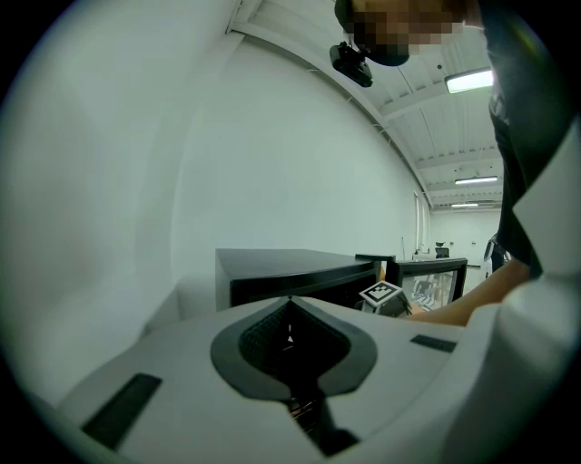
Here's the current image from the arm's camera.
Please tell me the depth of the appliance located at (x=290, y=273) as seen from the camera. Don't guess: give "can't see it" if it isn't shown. 0.179 metres
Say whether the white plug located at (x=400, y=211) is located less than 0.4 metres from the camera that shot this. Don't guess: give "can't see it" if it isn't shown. can't see it
